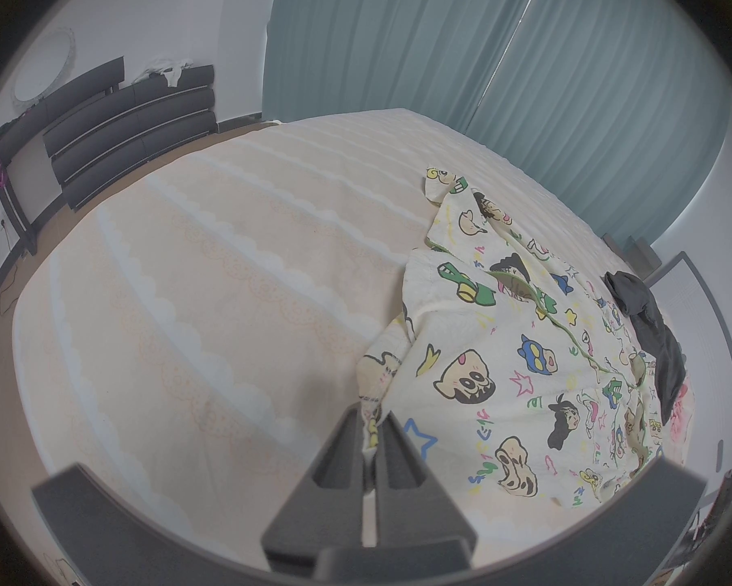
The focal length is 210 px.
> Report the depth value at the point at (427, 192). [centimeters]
About 26.6 centimeters.
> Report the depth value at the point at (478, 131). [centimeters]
About 99.1 centimeters.
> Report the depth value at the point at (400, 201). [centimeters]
About 24.0 centimeters.
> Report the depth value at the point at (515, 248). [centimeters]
About 24.2 centimeters.
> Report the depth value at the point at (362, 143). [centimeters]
About 35.0 centimeters.
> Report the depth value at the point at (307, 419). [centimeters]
About 9.5 centimeters.
